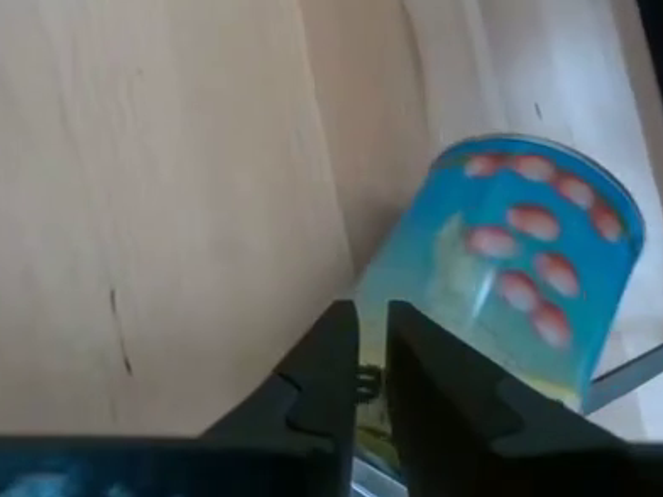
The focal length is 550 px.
(1) Move the end effector until it points at the can — how far in each direction, sideways and vertical? Roughly is fine. Spell it out.
Solution: right: thirty-four millimetres and up: ten millimetres
(2) What's the along-axis gap between the gripper tips and the can? Roughly is fine. Spell it out.
Solution: nineteen millimetres
